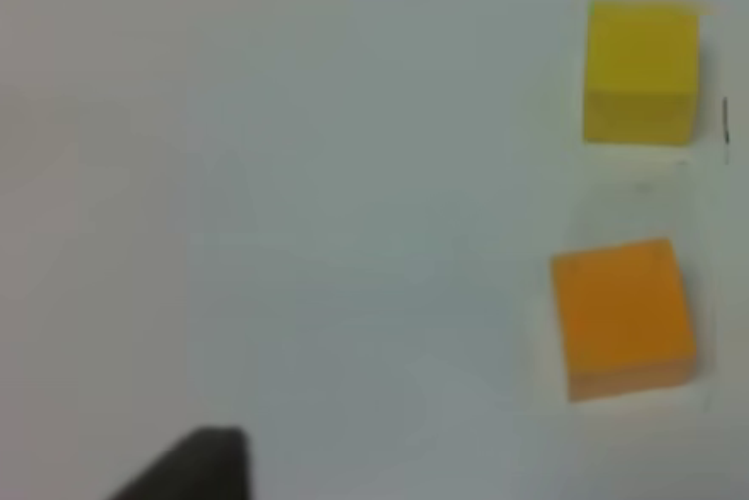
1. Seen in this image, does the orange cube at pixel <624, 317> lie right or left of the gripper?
right
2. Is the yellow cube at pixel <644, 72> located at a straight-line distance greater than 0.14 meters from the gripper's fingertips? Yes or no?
yes
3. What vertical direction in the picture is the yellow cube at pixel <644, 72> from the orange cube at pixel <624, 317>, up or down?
up
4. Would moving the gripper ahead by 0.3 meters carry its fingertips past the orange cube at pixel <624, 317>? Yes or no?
yes
